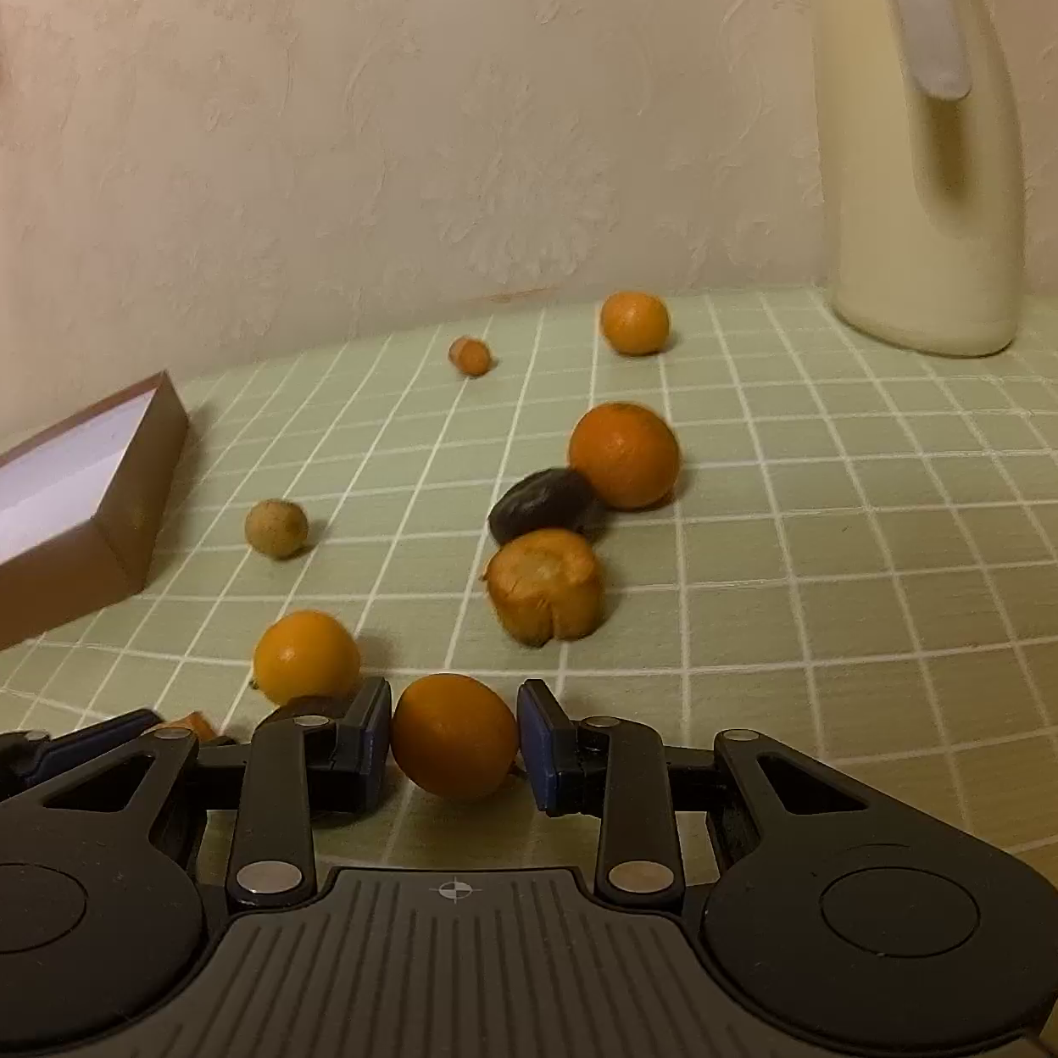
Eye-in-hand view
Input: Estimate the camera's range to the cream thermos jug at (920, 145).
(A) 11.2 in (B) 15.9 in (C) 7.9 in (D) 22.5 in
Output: (C) 7.9 in
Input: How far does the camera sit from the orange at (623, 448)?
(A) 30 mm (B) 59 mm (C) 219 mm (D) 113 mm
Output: (C) 219 mm
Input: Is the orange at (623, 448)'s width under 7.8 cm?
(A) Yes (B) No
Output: (A) Yes
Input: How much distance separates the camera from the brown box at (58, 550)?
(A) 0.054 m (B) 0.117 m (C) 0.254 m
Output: (C) 0.254 m
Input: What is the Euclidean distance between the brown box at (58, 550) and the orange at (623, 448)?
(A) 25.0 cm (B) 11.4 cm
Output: (A) 25.0 cm
